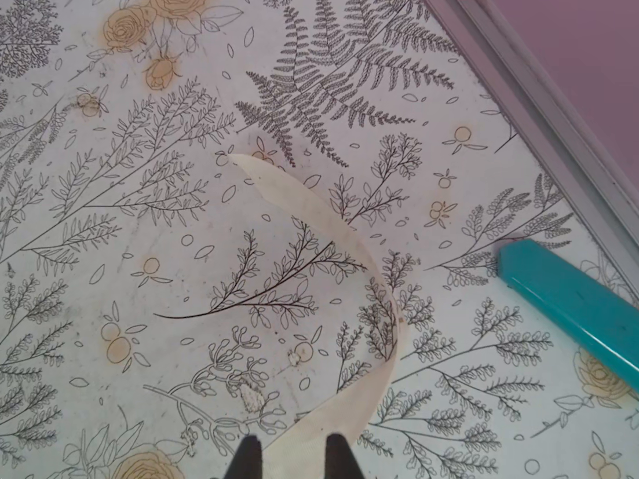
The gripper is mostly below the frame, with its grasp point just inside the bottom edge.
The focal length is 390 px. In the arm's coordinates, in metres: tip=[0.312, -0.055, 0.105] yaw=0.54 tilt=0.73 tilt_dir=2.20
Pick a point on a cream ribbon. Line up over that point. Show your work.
Cream ribbon: pixel (289, 457)
Going straight down, the gripper lands at: (305, 405)
Gap right in the picture ≈ -0.008 m
Gap up in the picture ≈ -0.022 m
Picture right, in the arm's axes = (cos(yaw), sin(yaw)) = (cos(0.54), sin(0.54)) = (0.858, 0.514)
Picture up, in the arm's axes = (-sin(yaw), cos(yaw)) = (-0.514, 0.858)
Move = gap right · picture right + gap up · picture up = -0.008 · (0.858, 0.514) + (-0.022) · (-0.514, 0.858) = (0.004, -0.023) m
Goal = tip + move = (0.312, -0.055) + (0.004, -0.023) = (0.316, -0.078) m
Distance to move = √(0.004² + (-0.023)²) = 0.023 m
Lined up to begin with (within 0.02 m)? 0.023 ≥ 0.02, so no
